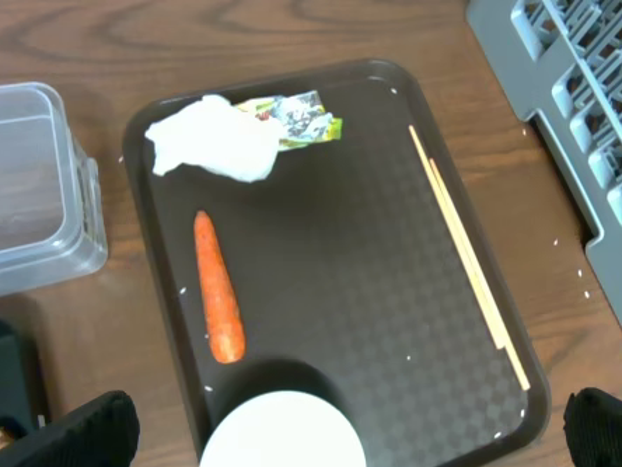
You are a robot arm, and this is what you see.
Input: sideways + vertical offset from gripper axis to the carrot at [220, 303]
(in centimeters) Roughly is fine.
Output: 11 centimeters to the left, 13 centimeters down
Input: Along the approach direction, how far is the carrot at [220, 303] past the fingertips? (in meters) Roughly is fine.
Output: approximately 0.25 meters
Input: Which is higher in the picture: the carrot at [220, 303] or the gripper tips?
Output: the carrot at [220, 303]
